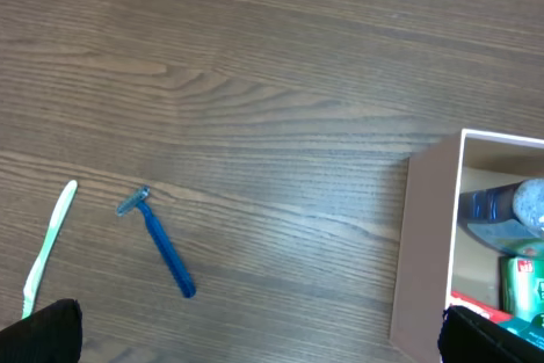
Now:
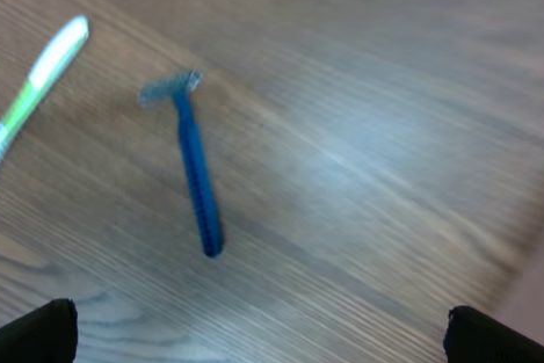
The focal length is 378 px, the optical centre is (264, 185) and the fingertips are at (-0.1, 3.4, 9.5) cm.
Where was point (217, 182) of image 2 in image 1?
[179, 248]
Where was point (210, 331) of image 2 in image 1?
[206, 351]
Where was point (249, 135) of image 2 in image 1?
[192, 210]
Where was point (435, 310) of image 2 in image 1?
[352, 284]
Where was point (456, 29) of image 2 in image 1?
[294, 107]
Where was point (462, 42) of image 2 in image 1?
[300, 113]
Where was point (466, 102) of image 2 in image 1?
[318, 146]
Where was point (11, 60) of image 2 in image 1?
[36, 219]
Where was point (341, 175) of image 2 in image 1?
[256, 217]
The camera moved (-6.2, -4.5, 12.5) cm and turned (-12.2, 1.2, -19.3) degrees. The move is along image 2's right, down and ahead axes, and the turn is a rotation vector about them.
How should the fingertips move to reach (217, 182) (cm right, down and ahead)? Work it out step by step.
In image 1: (179, 248)
Lens distortion: small
With the camera's turn undone = (179, 248) rotated by (12.2, -1.2, 19.3) degrees = (169, 136)
Shift in x = 169 - 217 = -48 px
Pixels from centre = 169 - 264 = -95 px
Depth = (focal length * move right - pixels from centre * move ahead) / shift = (378 * (-6.2) - (-95) * 12.5) / (-48) = (-2343.6 - (-1187.5)) / (-48) = -1156.1 / (-48) = 24.1 cm
Right of the camera = (x - centre x) * depth / focal length = (217 - 264) * 24.1 / 378 = -3.0 cm
Down from the camera = (y - centre y) * depth / focal length = (182 - 185) * 24.1 / 378 = -0.2 cm
From the fingertips = (right, down, depth) - fingertips = (-3.0, -0.2, 24.1) - (-0.1, 3.4, 9.5) = (-2.9, -3.6, 14.6) cm
Is that point where the fingertips would close? no
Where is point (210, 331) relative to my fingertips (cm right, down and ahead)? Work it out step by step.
In image 1: (206, 351)
Lens distortion: small
With the camera's turn undone = (206, 351) rotated by (12.2, -1.2, 19.3) degrees = (166, 236)
Shift in y = 236 - 331 = -95 px
Pixels from centre = 236 - 185 = 51 px
Depth = (focal length * move down - pixels from centre * move ahead) / shift = (378 * (-4.5) - 51 * 12.5) / (-95) = (-1701 - 637.5) / (-95) = -2338.5 / (-95) = 24.6 cm
Right of the camera = (x - centre x) * depth / focal length = (210 - 264) * 24.6 / 378 = -3.5 cm
Down from the camera = (y - centre y) * depth / focal length = (331 - 185) * 24.6 / 378 = 9.5 cm
From the fingertips = (right, down, depth) - fingertips = (-3.5, 9.5, 24.6) - (-0.1, 3.4, 9.5) = (-3.4, 6.1, 15.1) cm
Is that point where the fingertips would close? no
